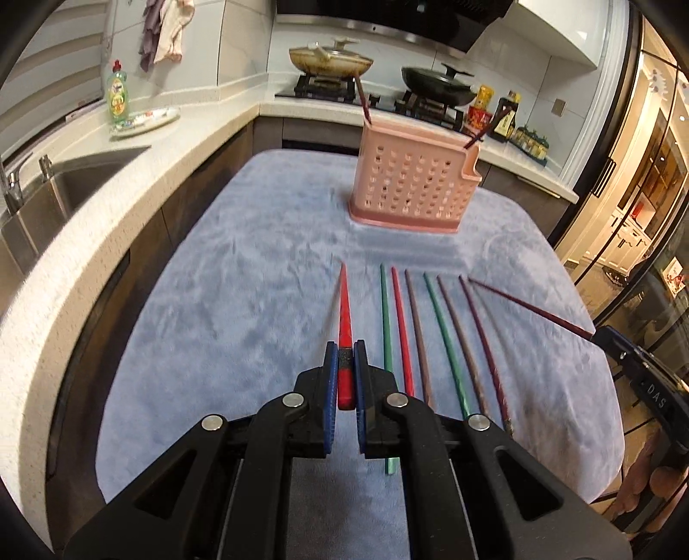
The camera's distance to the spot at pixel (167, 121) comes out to 44 centimeters.
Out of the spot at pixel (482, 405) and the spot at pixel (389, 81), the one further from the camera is the spot at pixel (389, 81).
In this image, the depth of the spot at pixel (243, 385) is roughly 20 centimeters.
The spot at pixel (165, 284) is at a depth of 26 centimeters.
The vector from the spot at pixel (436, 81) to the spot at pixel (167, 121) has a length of 86 centimeters.
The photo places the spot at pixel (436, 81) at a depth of 71 centimeters.
